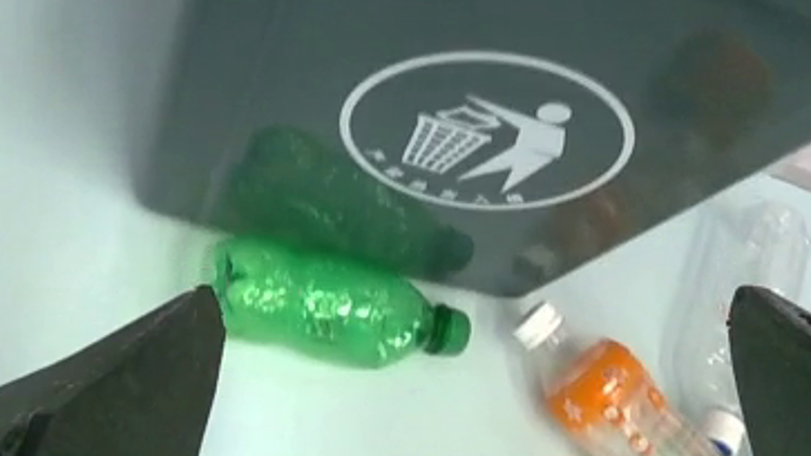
In this gripper-camera view, which is farther from the fingertips: the bin located at (463, 63) or the green bottle located at (349, 311)?
=> green bottle
gripper left or right of the orange bottle located at (606, 401)?
=> left
Up or down: where is the orange bottle located at (606, 401) in the image relative to the green bottle located at (349, 311)?
=> down
